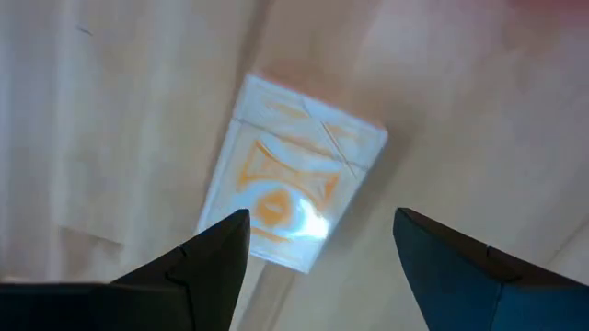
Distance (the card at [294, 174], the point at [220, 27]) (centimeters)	7.5
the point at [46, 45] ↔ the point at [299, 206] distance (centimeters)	14.1
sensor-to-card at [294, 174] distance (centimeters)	14.3
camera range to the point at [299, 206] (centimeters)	15.0
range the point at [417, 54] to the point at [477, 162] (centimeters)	6.7
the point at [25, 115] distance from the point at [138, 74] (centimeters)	6.7
